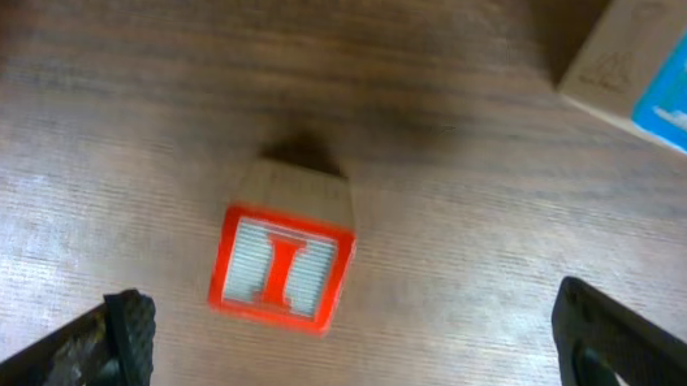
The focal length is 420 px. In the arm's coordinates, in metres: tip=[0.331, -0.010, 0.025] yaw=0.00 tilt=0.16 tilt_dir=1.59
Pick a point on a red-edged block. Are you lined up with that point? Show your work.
Red-edged block: at (285, 252)
Where the gripper would land: (335, 297)
Offset right in the image ≈ -0.012 m
Offset up in the image ≈ 0.012 m
Image right, in the arm's axes = (cos(yaw), sin(yaw)) = (cos(0.00), sin(0.00)) = (1.000, 0.000)
Image up, in the arm's axes = (-sin(yaw), cos(yaw)) = (0.000, 1.000)
Move = offset right × image right + offset up × image up = -0.012 × (1.000, 0.000) + 0.012 × (0.000, 1.000) = (-0.012, 0.012) m
Target = tip + move = (0.331, -0.010) + (-0.012, 0.012) = (0.319, 0.002) m
Length of the move = √((-0.012)² + 0.012²) = 0.017 m
Lined up (within 0.02 m)? 0.017 < 0.02, so yes
